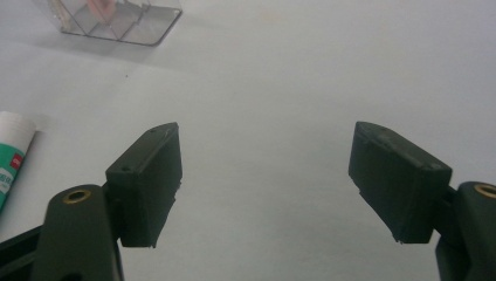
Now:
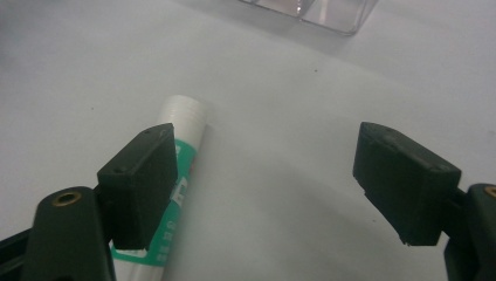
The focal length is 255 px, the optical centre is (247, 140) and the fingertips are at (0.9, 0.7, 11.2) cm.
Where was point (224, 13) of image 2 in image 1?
[67, 46]
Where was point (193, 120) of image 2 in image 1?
[17, 129]
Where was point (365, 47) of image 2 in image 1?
[165, 52]
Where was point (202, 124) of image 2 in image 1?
[29, 131]
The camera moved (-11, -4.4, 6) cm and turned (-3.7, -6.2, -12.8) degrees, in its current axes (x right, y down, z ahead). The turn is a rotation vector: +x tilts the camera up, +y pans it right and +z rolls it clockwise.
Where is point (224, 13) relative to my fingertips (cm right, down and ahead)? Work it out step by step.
In image 1: (67, 46)
Lens distortion: small
Without the rotation = (67, 46) rotated by (3.7, 6.2, 12.8) degrees = (126, 0)
Shift in x = 126 - 224 = -98 px
Pixels from centre = 126 - 247 = -121 px
Depth = (focal length * move right - pixels from centre * move ahead) / shift = (255 * (-11) - (-121) * 6) / (-98) = (-2805 - (-726)) / (-98) = -2079 / (-98) = 21.2 cm
Right of the camera = (x - centre x) * depth / focal length = (224 - 247) * 21.2 / 255 = -1.9 cm
Down from the camera = (y - centre y) * depth / focal length = (13 - 140) * 21.2 / 255 = -10.6 cm
From the fingertips = (right, down, depth) - fingertips = (-1.9, -10.6, 21.2) - (0.9, 0.7, 11.2) = (-2.8, -11.3, 10.0) cm
Between the fingers? no
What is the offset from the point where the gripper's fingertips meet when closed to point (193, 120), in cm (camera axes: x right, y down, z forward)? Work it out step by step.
In image 1: (17, 129)
Lens distortion: small
Without the rotation = (17, 129) rotated by (3.7, 6.2, 12.8) degrees = (70, 70)
Shift in x = 70 - 193 = -123 px
Pixels from centre = 70 - 247 = -177 px
Depth = (focal length * move right - pixels from centre * move ahead) / shift = (255 * (-11) - (-177) * 6) / (-123) = (-2805 - (-1062)) / (-123) = -1743 / (-123) = 14.2 cm
Right of the camera = (x - centre x) * depth / focal length = (193 - 247) * 14.2 / 255 = -3.0 cm
Down from the camera = (y - centre y) * depth / focal length = (120 - 140) * 14.2 / 255 = -1.1 cm
From the fingertips = (right, down, depth) - fingertips = (-3.0, -1.1, 14.2) - (0.9, 0.7, 11.2) = (-3.9, -1.8, 3.0) cm
Between the fingers? no
